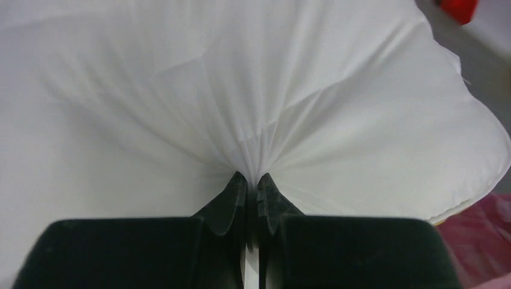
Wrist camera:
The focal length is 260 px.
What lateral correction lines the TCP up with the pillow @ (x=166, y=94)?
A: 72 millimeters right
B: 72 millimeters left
B
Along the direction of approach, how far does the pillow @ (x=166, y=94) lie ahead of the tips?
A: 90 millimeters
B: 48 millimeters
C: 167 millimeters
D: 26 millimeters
A
